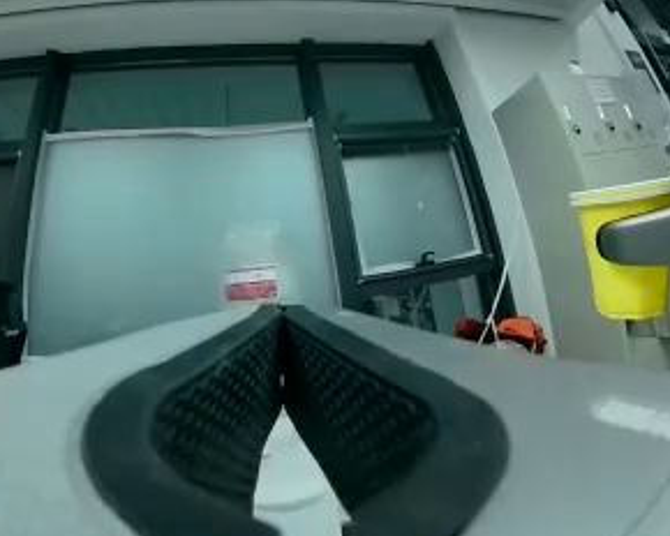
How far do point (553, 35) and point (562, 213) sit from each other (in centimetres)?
168.3

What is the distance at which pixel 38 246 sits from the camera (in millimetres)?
1475

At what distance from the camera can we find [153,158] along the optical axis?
1664 millimetres

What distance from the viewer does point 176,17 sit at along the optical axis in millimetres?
1444

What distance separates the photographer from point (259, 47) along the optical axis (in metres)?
1.84

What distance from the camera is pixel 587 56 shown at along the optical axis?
87.89 inches

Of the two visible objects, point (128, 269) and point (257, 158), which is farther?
point (257, 158)

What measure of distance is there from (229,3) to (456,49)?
1472 mm

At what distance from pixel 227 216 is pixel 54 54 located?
5.061 ft

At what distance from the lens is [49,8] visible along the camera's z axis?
3.811 feet

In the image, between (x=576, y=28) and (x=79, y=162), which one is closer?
(x=79, y=162)

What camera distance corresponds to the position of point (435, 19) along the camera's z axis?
74.27 inches

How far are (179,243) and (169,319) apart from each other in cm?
38.4

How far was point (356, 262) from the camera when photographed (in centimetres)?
183.3

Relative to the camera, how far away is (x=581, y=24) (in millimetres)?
2181

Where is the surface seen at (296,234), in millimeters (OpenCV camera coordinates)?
(-198, -171, 1859)

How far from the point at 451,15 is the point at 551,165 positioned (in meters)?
1.22

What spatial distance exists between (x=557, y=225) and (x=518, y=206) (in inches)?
10.25

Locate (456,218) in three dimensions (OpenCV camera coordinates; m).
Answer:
(0.727, -0.268, 2.096)

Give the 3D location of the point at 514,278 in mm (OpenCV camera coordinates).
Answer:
(995, 100, 1975)

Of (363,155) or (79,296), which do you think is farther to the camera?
(363,155)
